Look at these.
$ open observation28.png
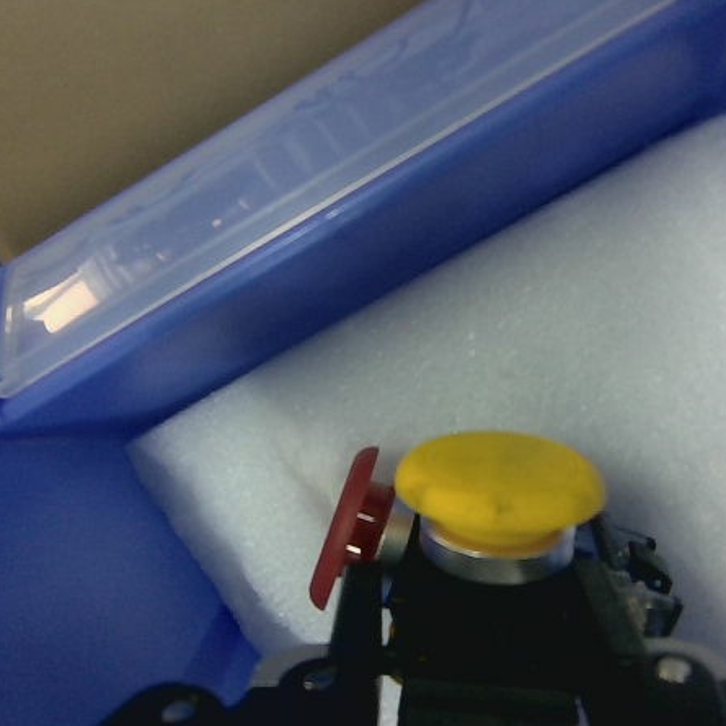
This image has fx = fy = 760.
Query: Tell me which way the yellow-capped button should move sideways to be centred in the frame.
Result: left
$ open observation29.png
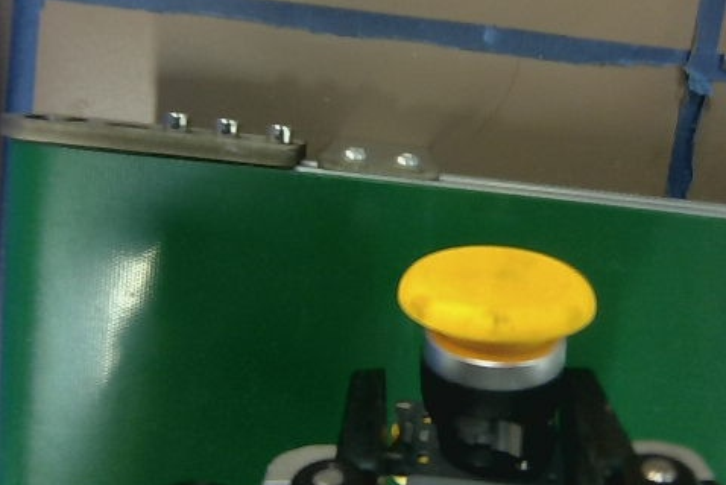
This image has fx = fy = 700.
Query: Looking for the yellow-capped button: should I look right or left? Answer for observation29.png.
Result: right
